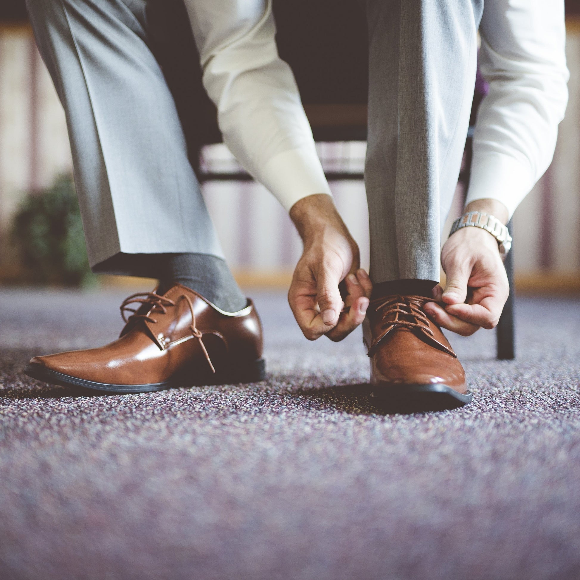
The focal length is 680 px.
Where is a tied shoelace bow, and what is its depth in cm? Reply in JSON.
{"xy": [162, 309], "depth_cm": 81.8}
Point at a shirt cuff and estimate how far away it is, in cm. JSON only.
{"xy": [294, 175], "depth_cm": 84.4}
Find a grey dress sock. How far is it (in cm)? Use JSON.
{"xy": [203, 279], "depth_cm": 87.7}
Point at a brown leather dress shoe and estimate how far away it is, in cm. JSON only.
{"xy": [165, 348], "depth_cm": 80.4}
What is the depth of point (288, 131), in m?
0.855
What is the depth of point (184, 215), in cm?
88.1
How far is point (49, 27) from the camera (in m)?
0.861
